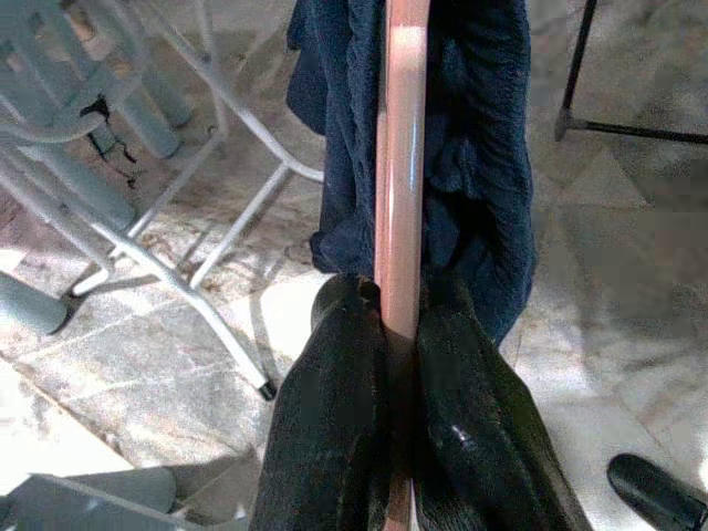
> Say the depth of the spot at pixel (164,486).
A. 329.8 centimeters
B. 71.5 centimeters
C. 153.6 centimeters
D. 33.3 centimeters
B. 71.5 centimeters
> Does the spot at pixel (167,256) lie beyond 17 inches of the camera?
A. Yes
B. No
A. Yes
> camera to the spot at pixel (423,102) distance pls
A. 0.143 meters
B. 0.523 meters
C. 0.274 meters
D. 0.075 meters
D. 0.075 meters
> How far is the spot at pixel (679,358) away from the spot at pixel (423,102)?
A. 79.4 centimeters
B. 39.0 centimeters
A. 79.4 centimeters
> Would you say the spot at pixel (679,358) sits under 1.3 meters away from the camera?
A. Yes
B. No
A. Yes
